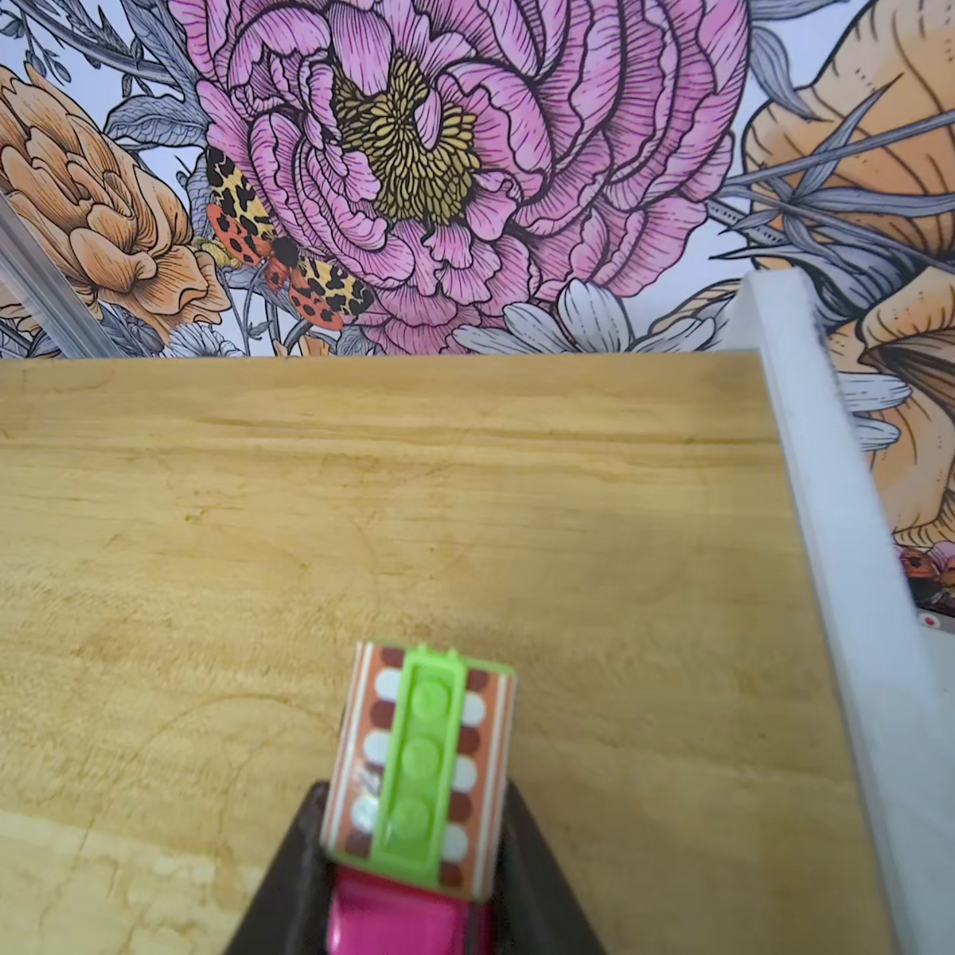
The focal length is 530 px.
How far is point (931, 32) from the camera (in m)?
0.207
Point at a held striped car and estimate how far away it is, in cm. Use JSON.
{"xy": [420, 726], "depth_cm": 8.4}
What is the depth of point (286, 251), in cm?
44.2
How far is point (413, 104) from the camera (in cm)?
31.1
